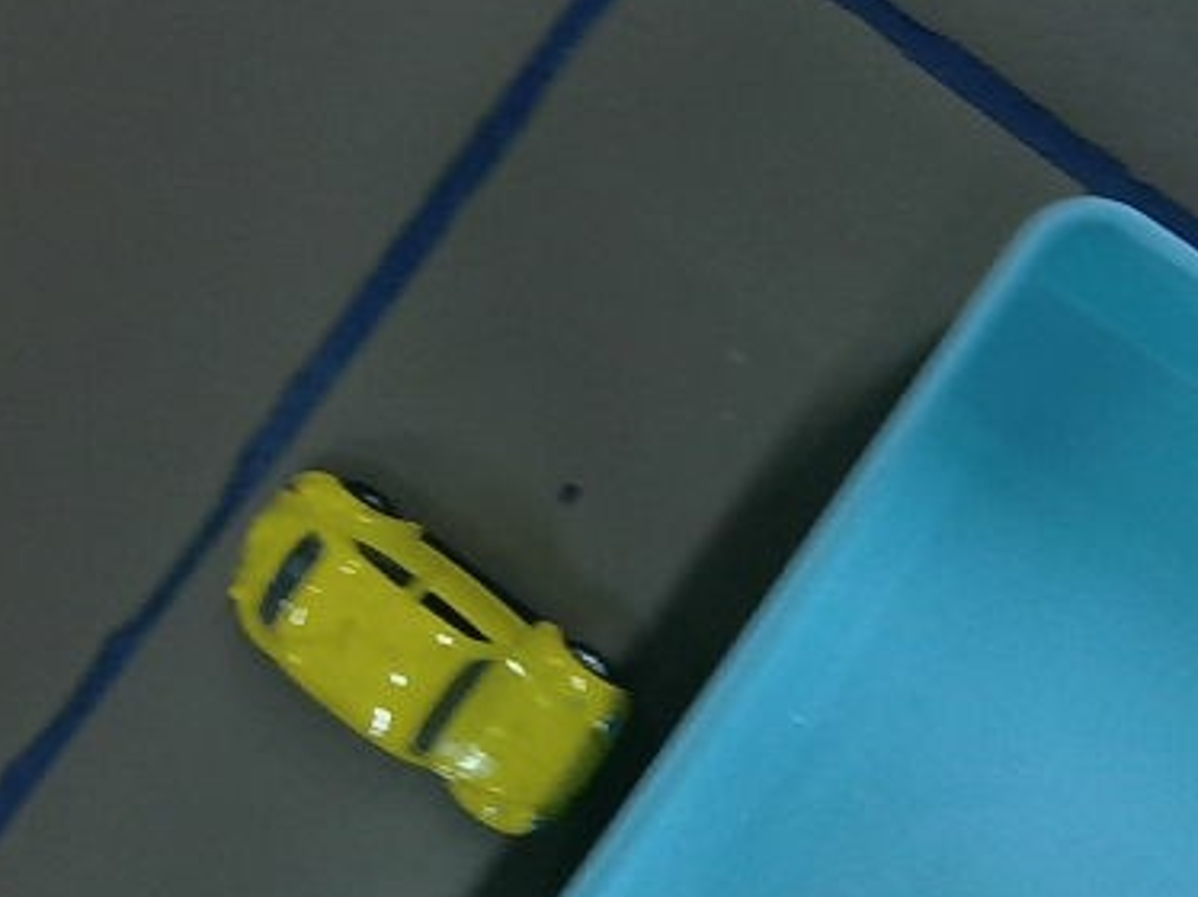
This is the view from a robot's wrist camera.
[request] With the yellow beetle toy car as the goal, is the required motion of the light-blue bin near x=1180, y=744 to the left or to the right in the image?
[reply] Left
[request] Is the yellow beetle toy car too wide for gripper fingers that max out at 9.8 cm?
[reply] Nope
